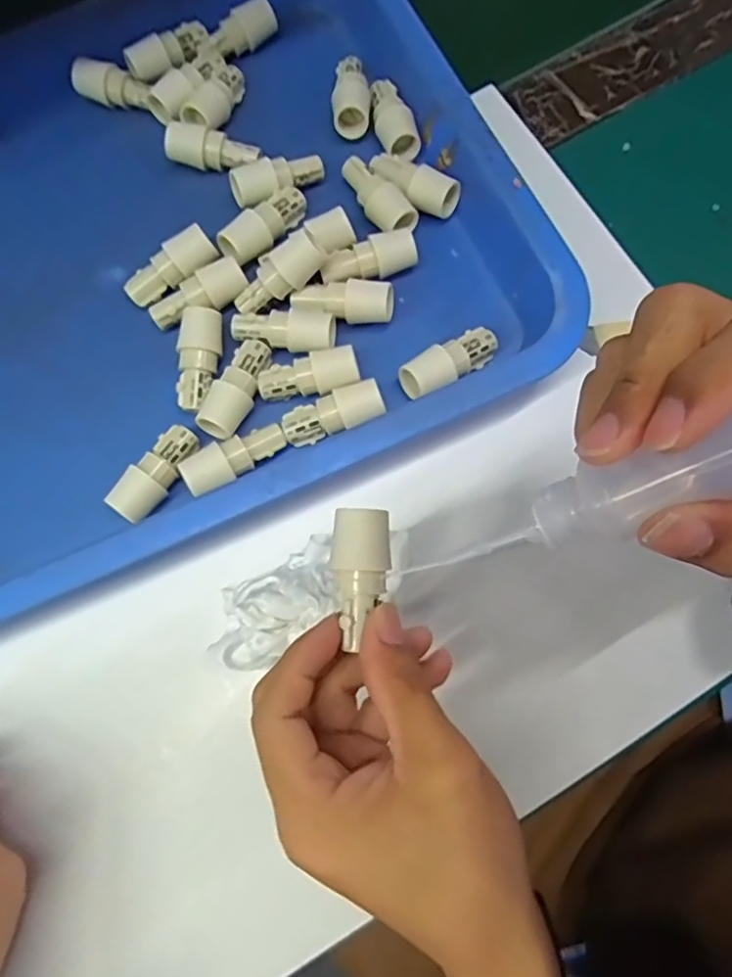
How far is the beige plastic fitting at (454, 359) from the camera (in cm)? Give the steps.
Edge pixels: (400, 385), (496, 337)
True span ≈ 5.7 cm
Apparent span = √((496 - 400)² + (385 - 337)²) = 107 px
Focal length ≈ 610 px
Depth = focal length × true span / apparent span = 610 × 5.7 / 107 = 32.5 cm
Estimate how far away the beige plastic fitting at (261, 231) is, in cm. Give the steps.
Edge pixels: (224, 255), (301, 190)
True span ≈ 5.6 cm
Apparent span = √((301 - 224)² + (255 - 190)²) = 101 px
Depth = focal length × true span / apparent span = 610 × 5.6 / 101 = 33.8 cm
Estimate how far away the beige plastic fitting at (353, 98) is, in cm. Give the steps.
Edge pixels: (351, 55), (351, 140)
True span ≈ 5.2 cm
Apparent span = 140 - 55 = 85 px
Depth = focal length × true span / apparent span = 610 × 5.2 / 85 = 37.3 cm
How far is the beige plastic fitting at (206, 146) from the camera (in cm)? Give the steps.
Edge pixels: (165, 127), (257, 158)
True span ≈ 5.8 cm
Apparent span = √((257 - 165)² + (158 - 127)²) = 97 px
Depth = focal length × true span / apparent span = 610 × 5.8 / 97 = 36.5 cm
